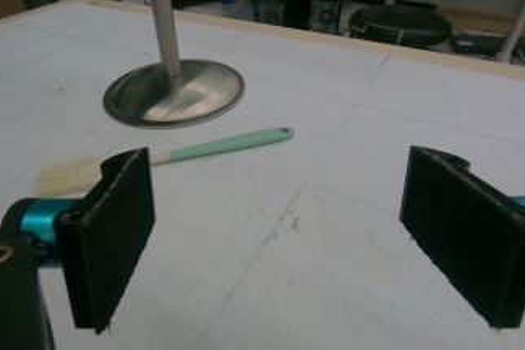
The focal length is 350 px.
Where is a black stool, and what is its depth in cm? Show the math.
Location: (409, 26)
Endpoints: (351, 18), (450, 32)
Size in pixels = sqrt((450 - 351)^2 + (32 - 18)^2) = 100 px
Actual size ≈ 30.2 cm
Depth = focal length * actual size / size in pixels = 350 * 30.2 / 100 = 105.7 cm
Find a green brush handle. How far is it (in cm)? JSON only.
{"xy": [268, 135], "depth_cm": 30.2}
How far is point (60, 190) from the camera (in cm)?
26.1
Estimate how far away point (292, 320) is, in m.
0.179
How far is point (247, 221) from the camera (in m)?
0.231
